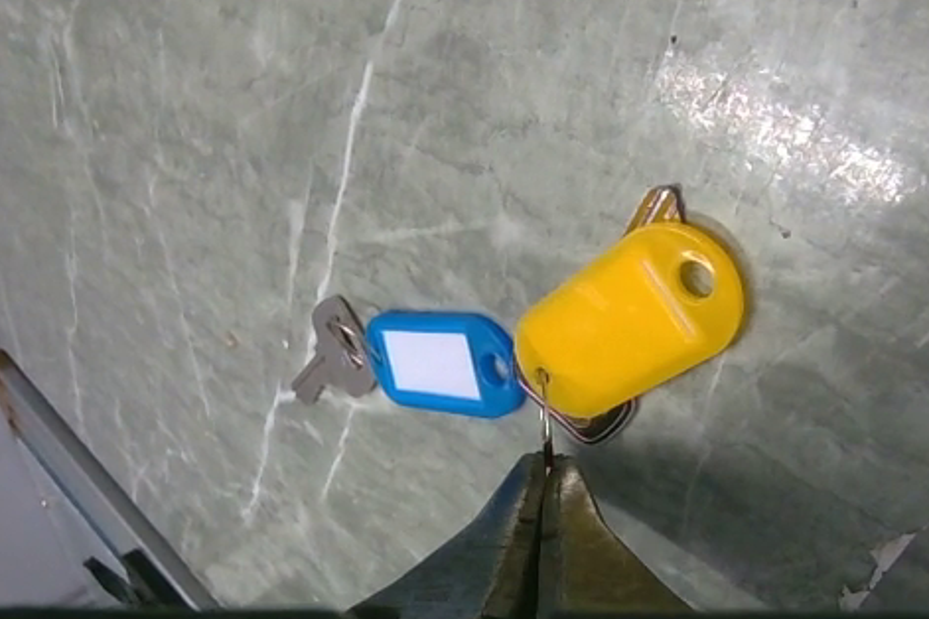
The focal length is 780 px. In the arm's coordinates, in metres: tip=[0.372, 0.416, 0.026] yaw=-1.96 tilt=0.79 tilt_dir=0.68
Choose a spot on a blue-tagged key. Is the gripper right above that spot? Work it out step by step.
Blue-tagged key: at (444, 361)
Spot straight below the gripper: (571, 456)
Gap right in the image ≈ -0.030 m
Gap up in the image ≈ 0.013 m
Image right, in the arm's axes = (cos(yaw), sin(yaw)) = (cos(-1.96), sin(-1.96)) = (-0.379, -0.925)
Image up, in the arm's axes = (-sin(yaw), cos(yaw)) = (0.925, -0.379)
Move = gap right × image right + gap up × image up = -0.030 × (-0.379, -0.925) + 0.013 × (0.925, -0.379) = (0.023, 0.023) m
Goal = tip + move = (0.372, 0.416) + (0.023, 0.023) = (0.395, 0.439) m
Distance to move = √(0.023² + 0.023²) = 0.033 m
Lined up (within 0.02 m)? 0.033 ≥ 0.02, so no
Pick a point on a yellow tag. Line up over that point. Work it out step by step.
Yellow tag: at (653, 306)
Spot straight below the gripper: (571, 456)
Gap right in the image ≈ 0.023 m
Gap up in the image ≈ 0.043 m
Image right, in the arm's axes = (cos(yaw), sin(yaw)) = (cos(-1.96), sin(-1.96)) = (-0.379, -0.925)
Image up, in the arm's axes = (-sin(yaw), cos(yaw)) = (0.925, -0.379)
Move = gap right × image right + gap up × image up = 0.023 × (-0.379, -0.925) + 0.043 × (0.925, -0.379) = (0.031, -0.038) m
Goal = tip + move = (0.372, 0.416) + (0.031, -0.038) = (0.403, 0.378) m
Distance to move = √(0.031² + (-0.038)²) = 0.049 m
Lined up to begin with (within 0.02 m)? 0.049 ≥ 0.02, so no
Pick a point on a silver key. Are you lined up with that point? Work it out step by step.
Silver key: at (338, 365)
Spot straight below the gripper: (571, 456)
Gap right in the image ≈ -0.076 m
Gap up in the image ≈ -0.006 m (as if seen from straight overhead; perspective puts the point's pixel above the landing spot)
Image right, in the arm's axes = (cos(yaw), sin(yaw)) = (cos(-1.96), sin(-1.96)) = (-0.379, -0.925)
Image up, in the arm's axes = (-sin(yaw), cos(yaw)) = (0.925, -0.379)
Move = gap right × image right + gap up × image up = -0.076 × (-0.379, -0.925) + (-0.006) × (0.925, -0.379) = (0.023, 0.073) m
Goal = tip + move = (0.372, 0.416) + (0.023, 0.073) = (0.395, 0.489) m
Distance to move = √(0.023² + 0.073²) = 0.077 m
Lined up (within 0.02 m)? 0.077 ≥ 0.02, so no
